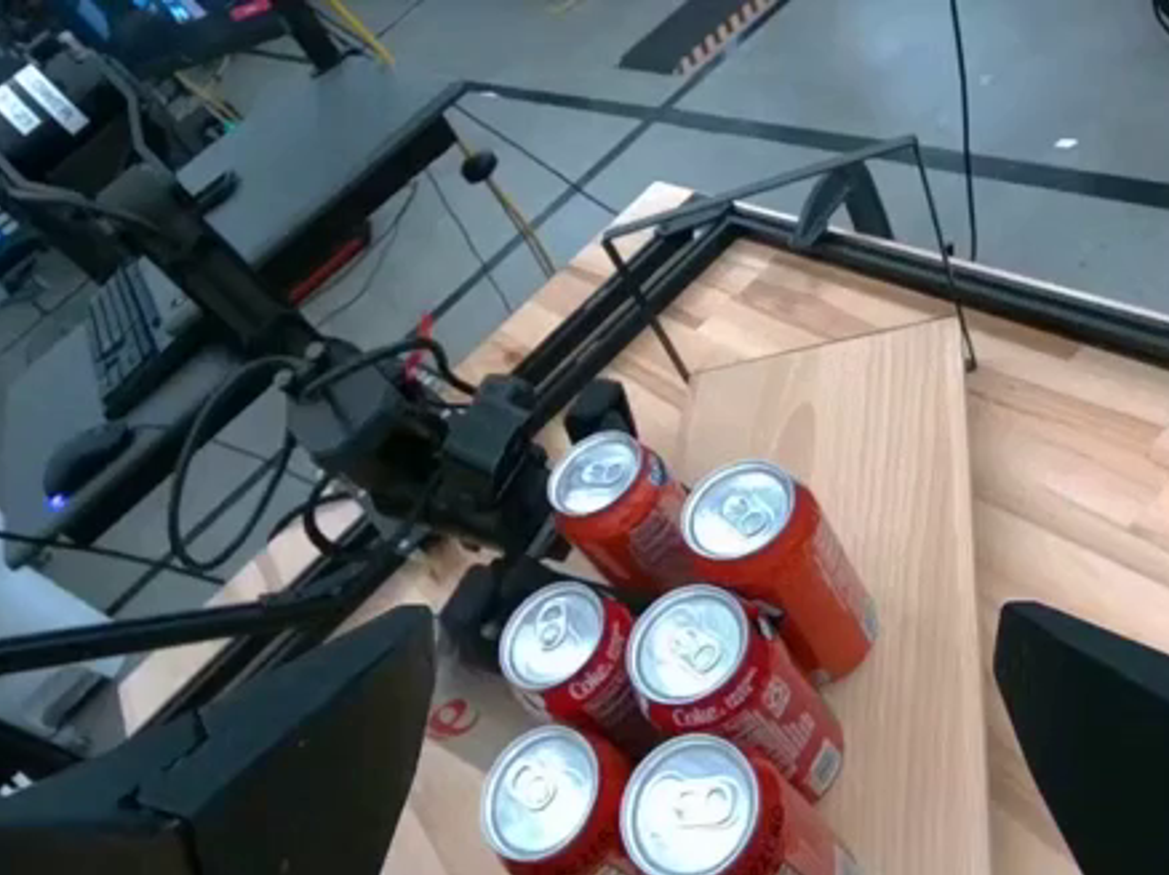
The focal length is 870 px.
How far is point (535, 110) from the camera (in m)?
3.479
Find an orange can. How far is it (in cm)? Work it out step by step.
Location: (617, 494)
Opposite edges: (588, 557), (669, 476)
Apparent size = sqrt((669 - 588)**2 + (557 - 476)**2) = 115 px
Actual size ~ 5.5 cm
Depth = focal length * actual size / apparent size = 870 * 5.5 / 115 = 41.6 cm
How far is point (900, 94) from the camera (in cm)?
238.9
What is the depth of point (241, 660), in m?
0.749
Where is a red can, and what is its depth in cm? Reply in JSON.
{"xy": [753, 529], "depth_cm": 37.9}
